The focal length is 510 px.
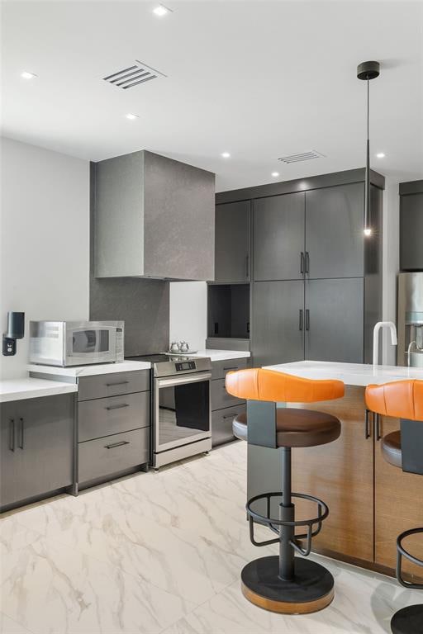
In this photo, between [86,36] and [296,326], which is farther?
[296,326]

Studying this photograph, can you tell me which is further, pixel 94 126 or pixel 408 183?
pixel 408 183

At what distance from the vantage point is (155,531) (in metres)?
2.89

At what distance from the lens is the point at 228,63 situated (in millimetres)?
2600

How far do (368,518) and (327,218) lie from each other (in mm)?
3010

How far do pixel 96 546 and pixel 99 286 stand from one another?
88.2 inches

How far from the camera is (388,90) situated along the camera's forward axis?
9.45 feet

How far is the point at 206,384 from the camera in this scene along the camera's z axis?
4.49 metres

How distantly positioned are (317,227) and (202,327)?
1.67 metres

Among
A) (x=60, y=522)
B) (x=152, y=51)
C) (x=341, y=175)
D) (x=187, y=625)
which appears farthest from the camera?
(x=341, y=175)

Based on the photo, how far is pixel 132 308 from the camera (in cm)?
462

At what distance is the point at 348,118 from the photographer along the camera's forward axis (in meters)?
3.32

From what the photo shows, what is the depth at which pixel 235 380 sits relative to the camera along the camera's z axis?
84.4 inches

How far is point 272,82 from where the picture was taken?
280 cm

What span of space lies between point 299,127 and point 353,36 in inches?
45.8

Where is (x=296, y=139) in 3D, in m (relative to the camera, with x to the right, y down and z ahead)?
(0.62, -1.30, 3.74)

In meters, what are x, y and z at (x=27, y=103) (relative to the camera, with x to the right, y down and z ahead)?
(-1.11, -1.29, 3.08)

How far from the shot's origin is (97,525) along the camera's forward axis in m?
2.96

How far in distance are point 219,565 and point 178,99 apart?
258 centimetres

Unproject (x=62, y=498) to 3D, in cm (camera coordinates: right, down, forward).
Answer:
(-100, 122, 342)

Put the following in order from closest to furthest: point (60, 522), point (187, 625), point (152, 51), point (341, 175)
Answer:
1. point (187, 625)
2. point (152, 51)
3. point (60, 522)
4. point (341, 175)

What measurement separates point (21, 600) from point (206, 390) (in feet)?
8.15

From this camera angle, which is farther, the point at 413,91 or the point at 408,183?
the point at 408,183
